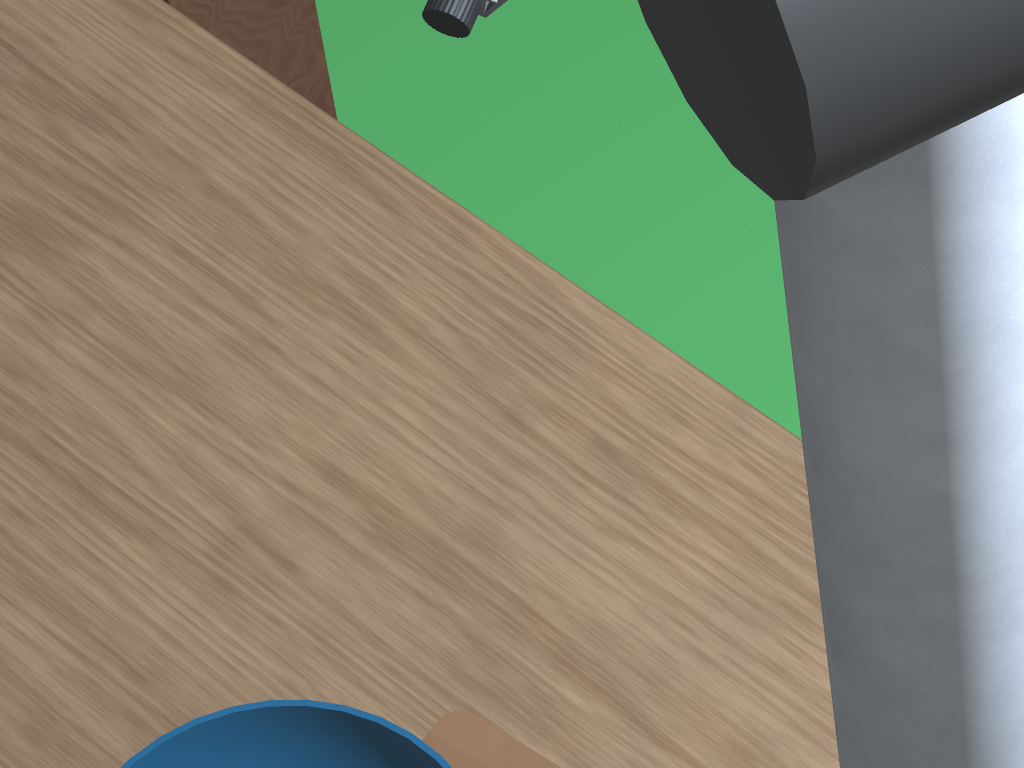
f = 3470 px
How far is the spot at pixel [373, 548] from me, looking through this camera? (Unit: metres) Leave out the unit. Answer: 1.61
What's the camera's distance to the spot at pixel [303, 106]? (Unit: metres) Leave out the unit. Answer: 1.75
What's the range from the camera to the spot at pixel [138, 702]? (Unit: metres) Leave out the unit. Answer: 1.58
